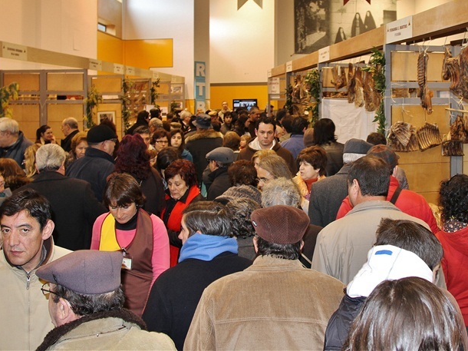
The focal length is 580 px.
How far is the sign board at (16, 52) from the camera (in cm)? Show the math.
Opposite edges: (2, 49), (27, 54)
Physical size ≈ 34.4 cm
Apparent size = √((27 − 2)² + (54 − 49)²) = 25 px
Distance from the camera = focal length × physical size ÷ apparent size = 580 × 34.4 ÷ 25 = 798.1 cm
